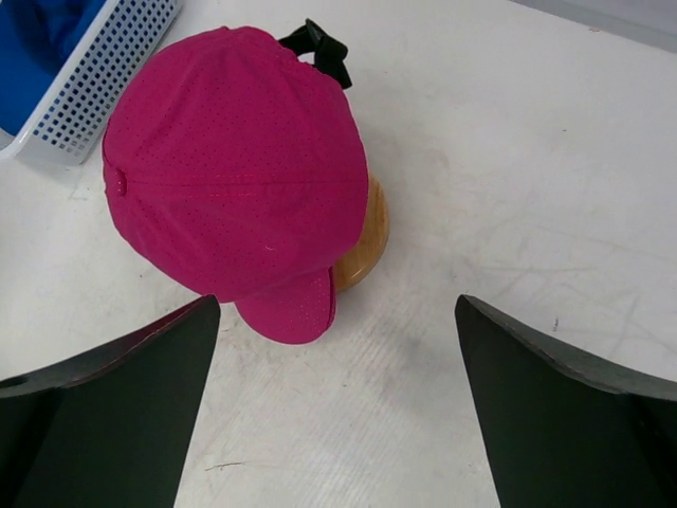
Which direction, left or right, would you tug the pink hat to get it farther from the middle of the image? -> left
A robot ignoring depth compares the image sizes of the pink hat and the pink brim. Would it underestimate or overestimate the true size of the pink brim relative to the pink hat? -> underestimate
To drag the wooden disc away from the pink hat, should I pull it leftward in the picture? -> no
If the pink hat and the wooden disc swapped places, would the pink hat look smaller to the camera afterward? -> yes
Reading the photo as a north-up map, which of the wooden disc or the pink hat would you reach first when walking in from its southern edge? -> the wooden disc
